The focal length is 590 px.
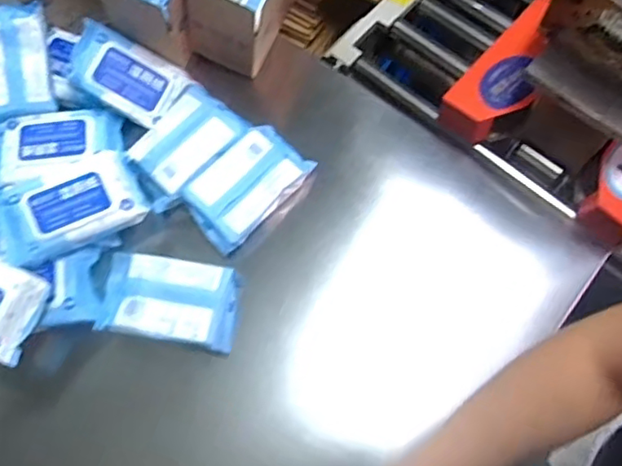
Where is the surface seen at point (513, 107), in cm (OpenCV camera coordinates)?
(27.5, -17.1, 79.8)

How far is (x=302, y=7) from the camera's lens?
3.345 ft

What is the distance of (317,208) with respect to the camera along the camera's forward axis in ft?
2.724

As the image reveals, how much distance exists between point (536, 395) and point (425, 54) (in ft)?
2.259

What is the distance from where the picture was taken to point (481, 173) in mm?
863

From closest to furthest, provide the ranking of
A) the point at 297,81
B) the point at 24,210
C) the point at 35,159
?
the point at 24,210 → the point at 35,159 → the point at 297,81

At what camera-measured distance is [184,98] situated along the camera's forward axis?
2.747 ft

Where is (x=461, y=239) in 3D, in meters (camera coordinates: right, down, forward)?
(0.216, 0.009, 0.843)

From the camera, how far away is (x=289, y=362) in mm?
784

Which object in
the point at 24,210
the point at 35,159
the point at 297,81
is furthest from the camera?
the point at 297,81

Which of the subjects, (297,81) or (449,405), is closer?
(449,405)

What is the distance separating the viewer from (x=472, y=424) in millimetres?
452

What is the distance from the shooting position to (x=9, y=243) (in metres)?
0.749

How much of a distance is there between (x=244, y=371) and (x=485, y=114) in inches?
18.75

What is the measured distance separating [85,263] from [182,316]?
0.515 feet

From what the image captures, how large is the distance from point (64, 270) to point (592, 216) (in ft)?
2.382

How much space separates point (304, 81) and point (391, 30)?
0.613 feet

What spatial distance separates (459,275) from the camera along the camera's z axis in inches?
32.92

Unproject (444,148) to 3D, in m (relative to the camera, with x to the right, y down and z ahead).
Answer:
(0.198, -0.125, 0.870)

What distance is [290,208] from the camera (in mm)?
839

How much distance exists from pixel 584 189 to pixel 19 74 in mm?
820

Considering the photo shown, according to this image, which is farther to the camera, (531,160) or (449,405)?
(531,160)

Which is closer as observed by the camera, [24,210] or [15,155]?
[24,210]
